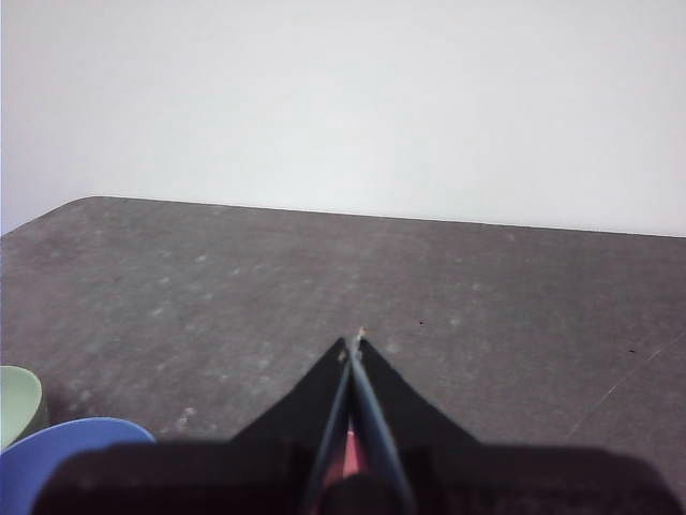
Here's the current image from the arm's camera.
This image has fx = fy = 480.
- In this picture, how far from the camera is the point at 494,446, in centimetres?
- The depth is 5.7 centimetres.
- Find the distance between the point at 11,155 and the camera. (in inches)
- The camera is 39.1 inches from the point at 11,155.
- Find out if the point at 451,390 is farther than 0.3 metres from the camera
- Yes
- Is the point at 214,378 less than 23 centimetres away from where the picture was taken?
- No
